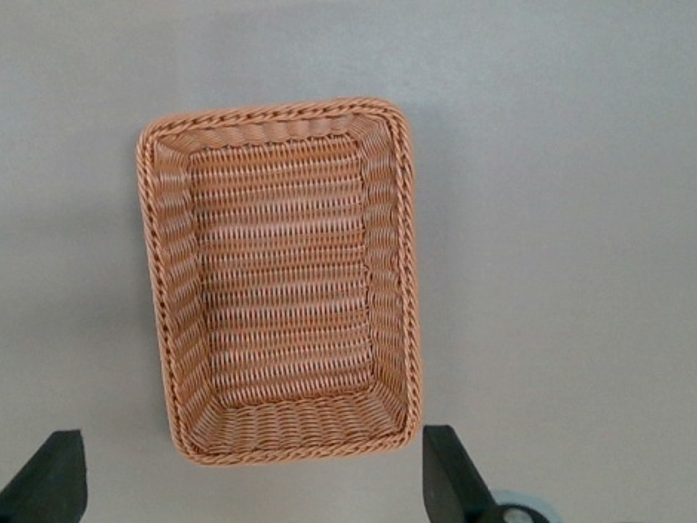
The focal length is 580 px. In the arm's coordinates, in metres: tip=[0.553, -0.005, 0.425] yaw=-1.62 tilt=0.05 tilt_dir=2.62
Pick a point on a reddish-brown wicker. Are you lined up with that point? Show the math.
Reddish-brown wicker: pixel (278, 208)
Going straight down, the gripper lands at: (286, 222)
Offset right in the picture ≈ -0.009 m
Offset up in the picture ≈ 0.016 m
Picture right, in the arm's axes = (cos(yaw), sin(yaw)) = (cos(-1.62), sin(-1.62)) = (-0.049, -0.999)
Picture up, in the arm's axes = (-sin(yaw), cos(yaw)) = (0.999, -0.049)
Move = offset right · picture right + offset up · picture up = -0.009 · (-0.049, -0.999) + 0.016 · (0.999, -0.049) = (0.016, 0.008) m
Goal = tip + move = (0.553, -0.005) + (0.016, 0.008) = (0.569, 0.003) m
Length of the move = √(0.016² + 0.008²) = 0.018 m
Lined up (within 0.02 m)? 0.018 < 0.02, so yes
